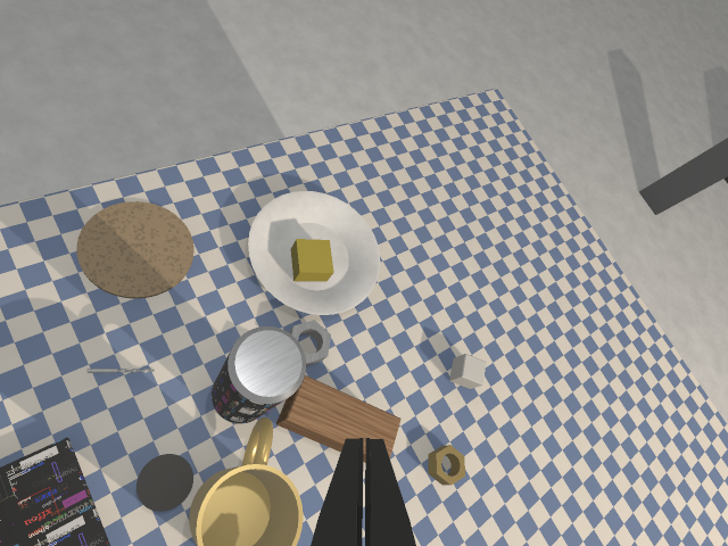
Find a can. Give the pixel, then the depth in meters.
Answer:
(258, 374), 0.307 meters

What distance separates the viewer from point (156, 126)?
1.196 metres

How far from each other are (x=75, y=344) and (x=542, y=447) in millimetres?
482

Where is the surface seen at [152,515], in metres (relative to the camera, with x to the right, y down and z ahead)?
(-0.167, 0.192, 0.367)

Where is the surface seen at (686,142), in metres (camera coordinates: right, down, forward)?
(1.513, -0.611, 2.179)

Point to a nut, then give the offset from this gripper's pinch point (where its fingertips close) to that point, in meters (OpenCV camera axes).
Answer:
(319, 338), offset (-0.045, 0.005, 0.311)

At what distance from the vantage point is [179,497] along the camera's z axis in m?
0.352

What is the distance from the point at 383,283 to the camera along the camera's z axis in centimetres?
52.8

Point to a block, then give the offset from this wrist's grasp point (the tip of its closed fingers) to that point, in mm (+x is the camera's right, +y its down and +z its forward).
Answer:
(336, 416), offset (-24, 65, 255)

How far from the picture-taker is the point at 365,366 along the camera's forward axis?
1.579 ft

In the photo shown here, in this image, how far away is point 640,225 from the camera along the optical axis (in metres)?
1.799

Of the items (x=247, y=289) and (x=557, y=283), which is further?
(x=557, y=283)

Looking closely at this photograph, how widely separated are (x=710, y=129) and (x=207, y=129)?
2.426m

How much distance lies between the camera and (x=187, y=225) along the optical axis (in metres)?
0.469

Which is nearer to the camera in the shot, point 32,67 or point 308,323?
point 308,323

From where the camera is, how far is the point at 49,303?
397mm

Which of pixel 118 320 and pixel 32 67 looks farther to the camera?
pixel 32 67

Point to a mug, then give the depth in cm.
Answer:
[248,501], 39.2 cm

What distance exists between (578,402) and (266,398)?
0.424 m

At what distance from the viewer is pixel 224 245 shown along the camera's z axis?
476 millimetres

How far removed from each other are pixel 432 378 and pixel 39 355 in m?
0.366

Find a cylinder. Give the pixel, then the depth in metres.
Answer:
[165,482], 0.352 metres
